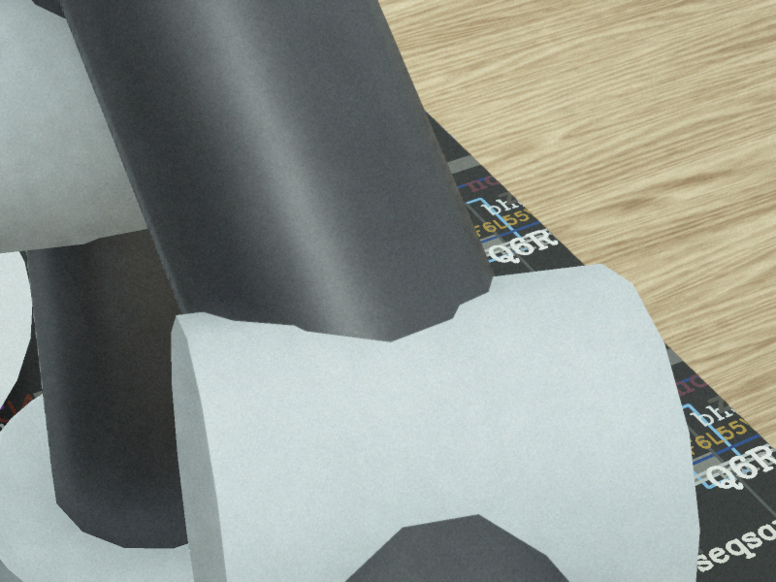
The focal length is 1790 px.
**Nearer to camera: pixel (522, 427), or pixel (125, 578)?**
Pixel (522, 427).

**Say the depth of pixel (570, 297). I need it in cm. A rough figure will do. Spell it out.**
Forty centimetres.

**Figure out the depth difference between pixel (86, 139) and the closer pixel (195, 130)
I need it in cm. A rough figure will do. Spell it out.**
Seven centimetres.

**Please report the distance between the lens and pixel (694, 404). I need it in cm. A rough figure will do. Spell it out.**
Seventy centimetres.

